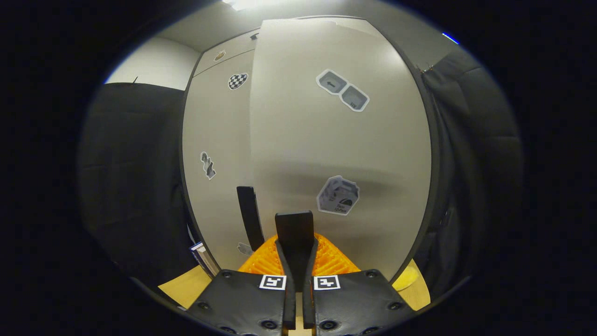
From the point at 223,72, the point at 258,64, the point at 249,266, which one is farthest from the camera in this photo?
the point at 223,72

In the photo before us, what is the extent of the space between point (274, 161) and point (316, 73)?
0.134 metres

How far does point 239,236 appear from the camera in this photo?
10.40 inches

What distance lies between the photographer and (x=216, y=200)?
0.263 m

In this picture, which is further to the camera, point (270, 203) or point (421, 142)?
point (270, 203)

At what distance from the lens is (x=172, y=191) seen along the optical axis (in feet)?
2.148

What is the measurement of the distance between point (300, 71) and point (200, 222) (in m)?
0.405

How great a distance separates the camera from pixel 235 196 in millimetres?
246

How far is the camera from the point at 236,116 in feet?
0.734

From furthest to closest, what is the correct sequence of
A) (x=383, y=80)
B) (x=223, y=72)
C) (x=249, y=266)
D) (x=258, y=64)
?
(x=223, y=72) → (x=258, y=64) → (x=383, y=80) → (x=249, y=266)

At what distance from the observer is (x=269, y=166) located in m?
0.174

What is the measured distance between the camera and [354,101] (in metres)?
0.137

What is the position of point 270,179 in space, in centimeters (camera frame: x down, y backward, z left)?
(1.1, -17.6, 3.4)

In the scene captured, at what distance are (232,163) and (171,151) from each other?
2.616 feet

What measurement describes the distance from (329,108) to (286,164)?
0.087 meters

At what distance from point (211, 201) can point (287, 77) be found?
0.952ft

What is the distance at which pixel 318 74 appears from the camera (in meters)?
0.143

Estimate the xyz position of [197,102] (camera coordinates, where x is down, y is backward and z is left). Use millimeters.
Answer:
(-180, -250, 236)

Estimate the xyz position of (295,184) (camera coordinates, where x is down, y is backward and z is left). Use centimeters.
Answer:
(1.7, -16.9, 0.5)

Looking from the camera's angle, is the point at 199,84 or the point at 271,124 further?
the point at 199,84

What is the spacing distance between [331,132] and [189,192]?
34.4 centimetres

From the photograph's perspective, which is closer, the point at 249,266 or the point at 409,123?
the point at 249,266

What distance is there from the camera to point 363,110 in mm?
136
